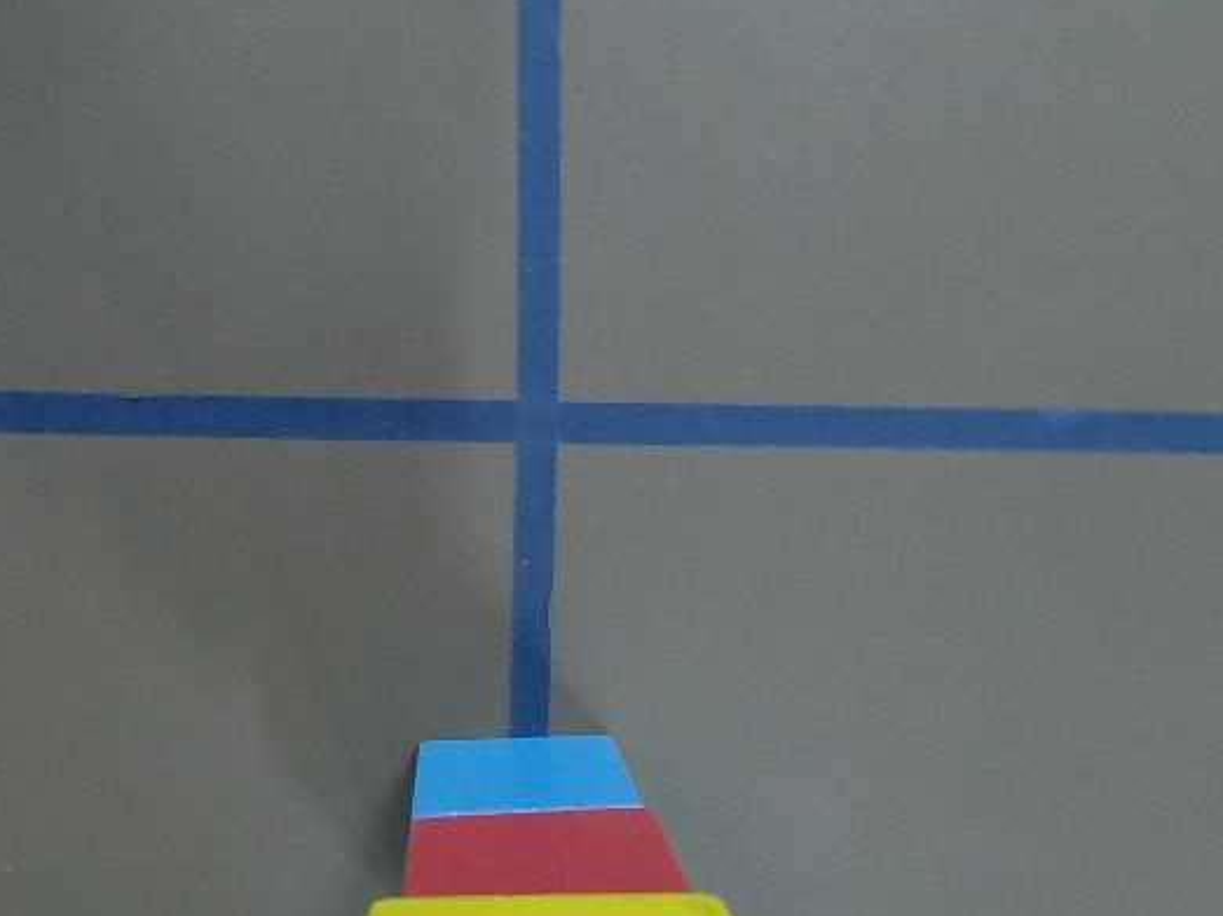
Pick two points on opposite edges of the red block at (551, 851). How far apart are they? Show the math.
Real size ~ 4.9 cm
Edges: (408, 854), (670, 849)
Size in the image = sqrt((670 - 408)**2 + (854 - 849)**2) = 262 px
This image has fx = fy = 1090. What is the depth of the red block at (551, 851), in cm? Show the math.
Depth = focal length * real size / size in the image = 1090 * 4.9 / 262 = 20.4 cm
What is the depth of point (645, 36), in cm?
24.6
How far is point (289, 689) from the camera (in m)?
0.267
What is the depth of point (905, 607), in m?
0.266
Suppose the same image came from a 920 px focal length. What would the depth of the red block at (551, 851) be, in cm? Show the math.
Depth = focal length * real size / size in the image = 920 * 4.9 / 262 = 17.2 cm
